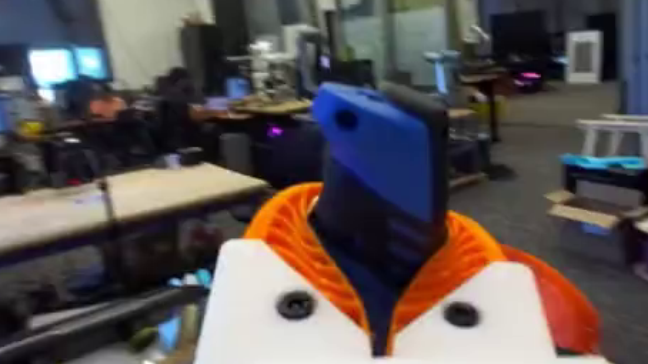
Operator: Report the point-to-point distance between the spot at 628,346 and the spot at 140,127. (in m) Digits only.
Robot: 3.38
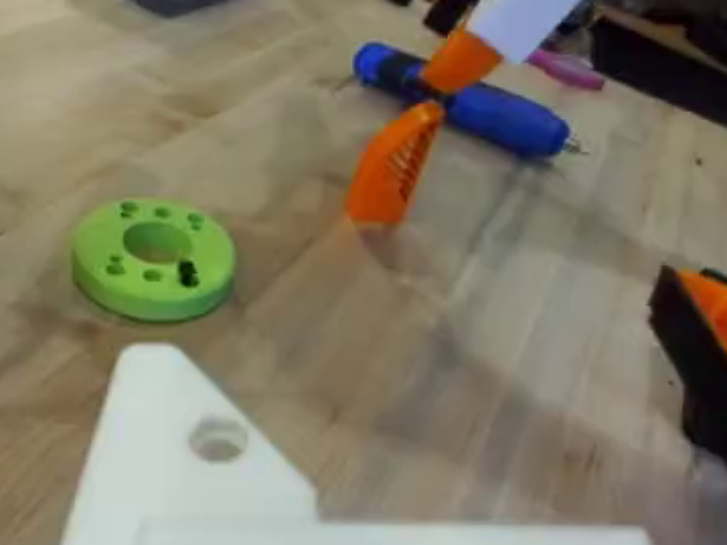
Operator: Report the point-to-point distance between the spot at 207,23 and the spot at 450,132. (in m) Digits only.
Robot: 0.26
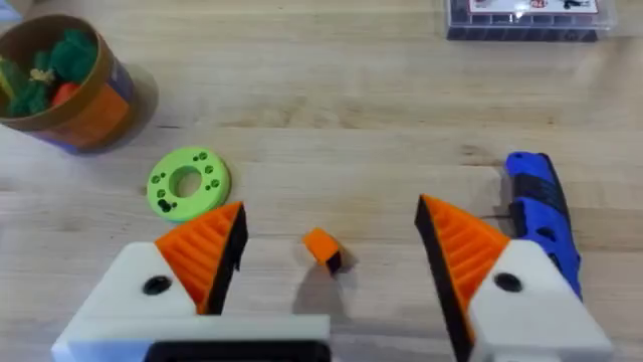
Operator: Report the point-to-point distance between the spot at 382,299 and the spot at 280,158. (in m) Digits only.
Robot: 0.19
